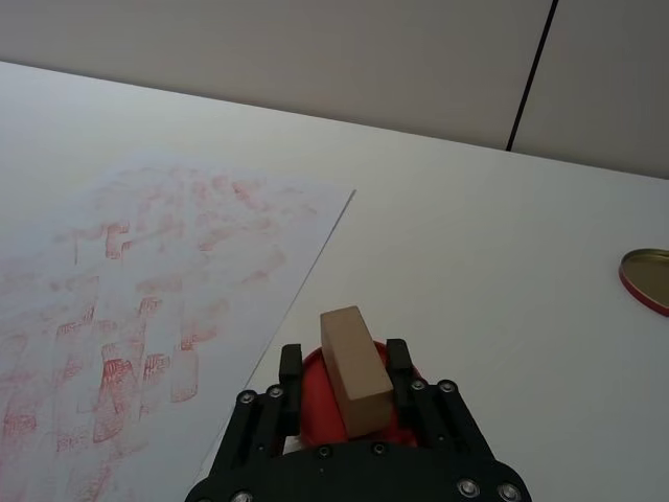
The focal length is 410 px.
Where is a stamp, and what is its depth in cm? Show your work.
Position in the image: (355, 357)
Edges: (336, 309), (377, 430)
Apparent span = sqrt((377 - 336)**2 + (430 - 309)**2) = 128 px
Real span ~ 4.8 cm
Depth = focal length * real span / apparent span = 410 * 4.8 / 128 = 15.4 cm
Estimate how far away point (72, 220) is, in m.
0.28
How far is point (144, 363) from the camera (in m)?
0.20
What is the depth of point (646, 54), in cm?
31.8
